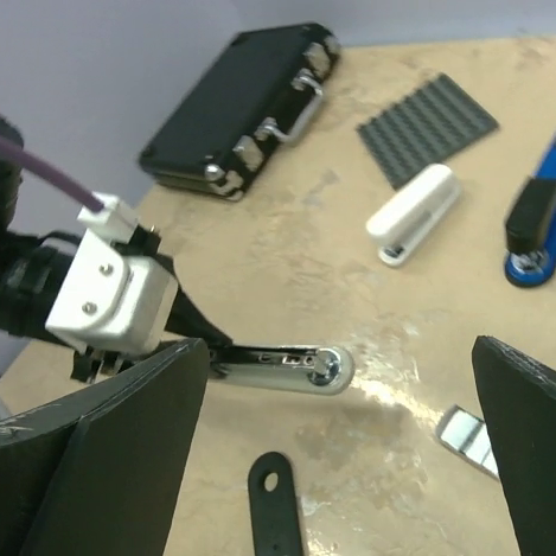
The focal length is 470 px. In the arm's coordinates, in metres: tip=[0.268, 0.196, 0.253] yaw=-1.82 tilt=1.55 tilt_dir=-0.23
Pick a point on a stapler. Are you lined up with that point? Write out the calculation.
Stapler: pixel (539, 219)
Where the gripper would land if lowered straight down: (494, 509)
Gap right in the picture ≈ 0.082 m
Gap up in the picture ≈ 0.176 m
Picture right, in the arm's axes = (cos(yaw), sin(yaw)) = (cos(-1.82), sin(-1.82)) = (-0.247, -0.969)
Picture up, in the arm's axes = (-sin(yaw), cos(yaw)) = (0.969, -0.247)
Move = gap right * picture right + gap up * picture up = 0.082 * (-0.247, -0.969) + 0.176 * (0.969, -0.247) = (0.150, -0.123) m
Target = tip + move = (0.268, 0.196) + (0.150, -0.123) = (0.418, 0.073) m
Length of the move = sqrt(0.150^2 + (-0.123)^2) = 0.194 m
Lined up (within 0.02 m)? 0.194 >= 0.02, so no
